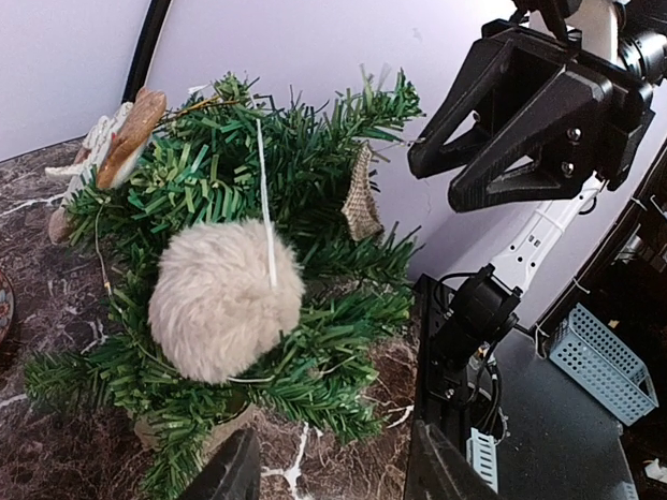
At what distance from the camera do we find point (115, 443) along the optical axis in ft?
0.75

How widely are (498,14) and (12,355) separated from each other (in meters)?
0.78

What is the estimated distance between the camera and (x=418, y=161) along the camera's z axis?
0.534 feet

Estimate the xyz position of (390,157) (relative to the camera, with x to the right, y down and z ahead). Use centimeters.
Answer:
(10.1, -16.4, 63.2)

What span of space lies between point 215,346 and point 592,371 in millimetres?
772

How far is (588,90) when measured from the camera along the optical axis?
0.375 ft

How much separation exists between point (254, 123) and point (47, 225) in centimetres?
40.7

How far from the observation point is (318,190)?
0.546 ft

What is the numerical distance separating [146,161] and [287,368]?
9.3 centimetres

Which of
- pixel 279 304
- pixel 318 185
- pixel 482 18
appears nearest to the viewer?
pixel 279 304

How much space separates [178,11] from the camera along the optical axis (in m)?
0.59

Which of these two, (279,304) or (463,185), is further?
(463,185)

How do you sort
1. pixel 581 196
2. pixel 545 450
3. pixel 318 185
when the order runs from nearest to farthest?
1. pixel 318 185
2. pixel 581 196
3. pixel 545 450

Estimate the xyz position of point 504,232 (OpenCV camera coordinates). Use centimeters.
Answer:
(32.0, -3.3, 64.1)

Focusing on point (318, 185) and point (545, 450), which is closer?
point (318, 185)

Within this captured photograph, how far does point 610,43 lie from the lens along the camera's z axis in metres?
0.13

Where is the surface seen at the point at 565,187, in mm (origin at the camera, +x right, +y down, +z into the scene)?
(113, -30, 154)

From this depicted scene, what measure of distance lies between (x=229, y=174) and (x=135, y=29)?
70.7 centimetres

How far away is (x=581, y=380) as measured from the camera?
1.980 feet

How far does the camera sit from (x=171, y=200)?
4.58 inches

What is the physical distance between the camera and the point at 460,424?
0.41 m

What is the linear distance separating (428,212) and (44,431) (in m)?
0.64

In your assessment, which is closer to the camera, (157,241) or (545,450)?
(157,241)
